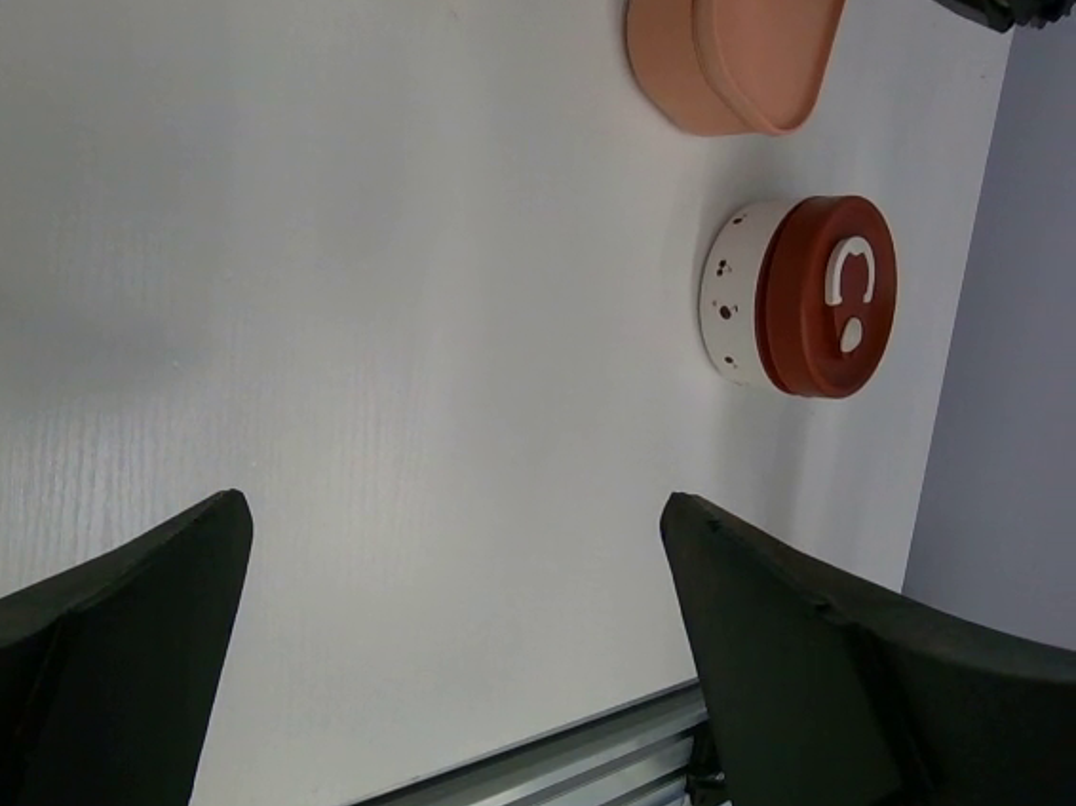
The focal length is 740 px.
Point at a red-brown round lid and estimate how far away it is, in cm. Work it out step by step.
Pixel: (829, 286)
Edge pixels: (817, 394), (839, 198)
Apparent span = √((839 − 817)² + (394 − 198)²) = 197 px
Physical span ≈ 10.7 cm
Distance from the camera = focal length × physical span / apparent span = 740 × 10.7 / 197 = 40.2 cm
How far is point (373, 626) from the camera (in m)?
0.328
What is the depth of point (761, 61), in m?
0.353
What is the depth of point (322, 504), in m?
0.301
